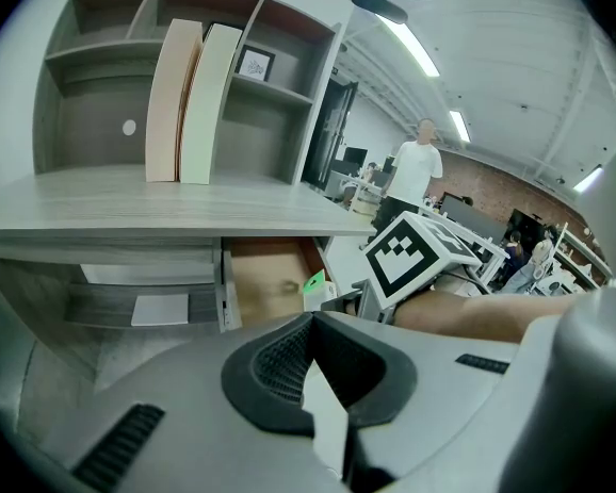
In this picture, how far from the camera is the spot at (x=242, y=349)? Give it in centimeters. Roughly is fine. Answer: 6 cm
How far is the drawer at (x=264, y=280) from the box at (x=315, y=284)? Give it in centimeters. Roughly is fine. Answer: 11 cm
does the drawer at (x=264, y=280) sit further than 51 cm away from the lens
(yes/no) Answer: no
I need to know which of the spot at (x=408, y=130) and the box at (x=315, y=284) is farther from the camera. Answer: the spot at (x=408, y=130)
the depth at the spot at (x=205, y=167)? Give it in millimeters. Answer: 283 mm
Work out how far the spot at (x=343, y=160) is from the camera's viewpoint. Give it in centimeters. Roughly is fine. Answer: 297 cm
